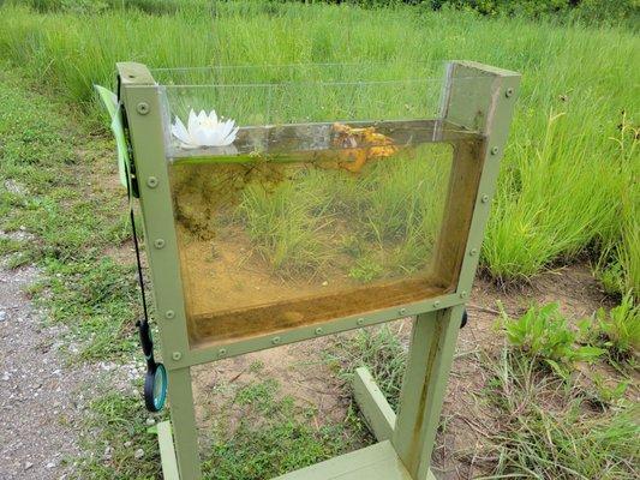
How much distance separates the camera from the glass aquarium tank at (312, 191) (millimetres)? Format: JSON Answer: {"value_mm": 1302}
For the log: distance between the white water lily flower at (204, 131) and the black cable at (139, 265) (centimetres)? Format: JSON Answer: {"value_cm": 35.5}
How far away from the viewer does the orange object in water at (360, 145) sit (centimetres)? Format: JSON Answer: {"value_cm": 129.2}
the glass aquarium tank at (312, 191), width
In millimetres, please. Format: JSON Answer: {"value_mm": 570}
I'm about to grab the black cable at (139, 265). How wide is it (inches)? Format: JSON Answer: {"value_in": 0.2}
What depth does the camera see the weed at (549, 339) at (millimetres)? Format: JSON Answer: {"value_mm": 2152}
